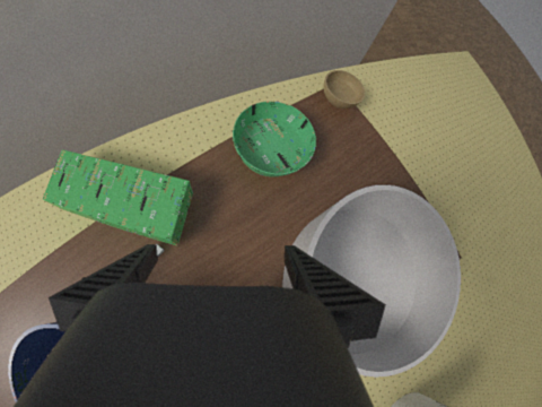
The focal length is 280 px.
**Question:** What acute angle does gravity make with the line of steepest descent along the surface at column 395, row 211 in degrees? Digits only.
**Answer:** 0

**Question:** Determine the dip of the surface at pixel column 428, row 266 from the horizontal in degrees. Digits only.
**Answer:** 90

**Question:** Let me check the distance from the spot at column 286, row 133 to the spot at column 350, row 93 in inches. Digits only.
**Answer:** 4.9

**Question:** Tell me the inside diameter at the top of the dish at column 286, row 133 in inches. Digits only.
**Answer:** 3.6

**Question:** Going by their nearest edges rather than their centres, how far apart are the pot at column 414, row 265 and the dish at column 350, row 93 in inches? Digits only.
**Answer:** 5.2

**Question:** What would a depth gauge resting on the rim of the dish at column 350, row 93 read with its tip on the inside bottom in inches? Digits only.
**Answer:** 0.7

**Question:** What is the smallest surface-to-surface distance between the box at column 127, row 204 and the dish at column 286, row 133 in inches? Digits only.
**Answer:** 2.4

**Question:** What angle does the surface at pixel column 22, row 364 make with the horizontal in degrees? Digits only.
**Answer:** 90

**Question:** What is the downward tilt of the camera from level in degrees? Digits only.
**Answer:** 72

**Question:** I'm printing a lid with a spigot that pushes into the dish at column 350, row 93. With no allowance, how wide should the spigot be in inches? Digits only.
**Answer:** 2.2

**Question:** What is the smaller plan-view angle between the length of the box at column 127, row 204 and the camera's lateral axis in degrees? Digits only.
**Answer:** 12

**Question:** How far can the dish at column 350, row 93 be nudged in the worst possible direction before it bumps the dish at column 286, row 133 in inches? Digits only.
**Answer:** 2.3

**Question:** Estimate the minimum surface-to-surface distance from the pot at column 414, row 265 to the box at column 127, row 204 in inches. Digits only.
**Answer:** 4.6

